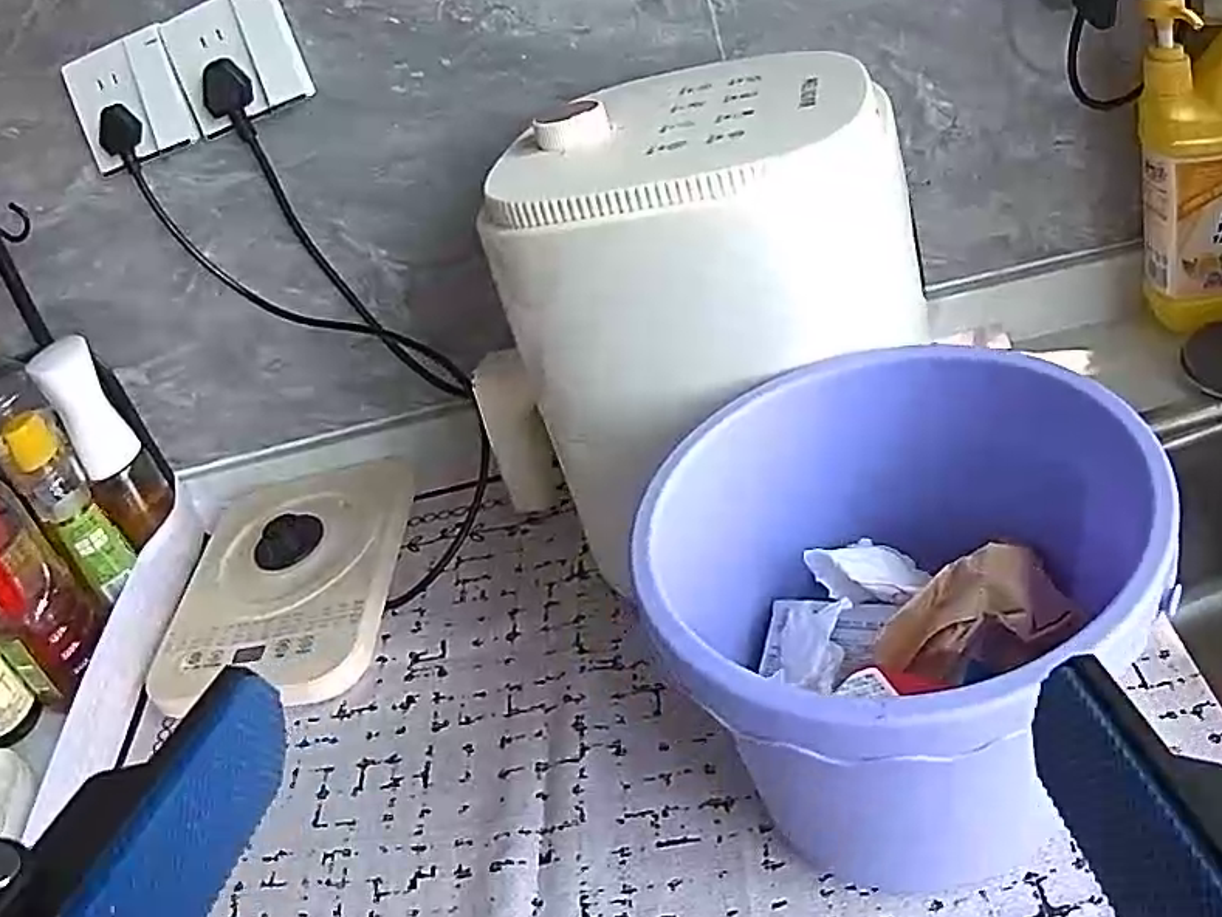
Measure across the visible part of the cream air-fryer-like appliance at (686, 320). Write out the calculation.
True size ≈ 19.4 cm
Endpoints: (524, 368), (916, 252)
Size in the image = √((916 − 524)² + (368 − 252)²) = 409 px
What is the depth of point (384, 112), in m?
0.583
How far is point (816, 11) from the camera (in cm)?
56.1
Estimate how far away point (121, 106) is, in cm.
55.5
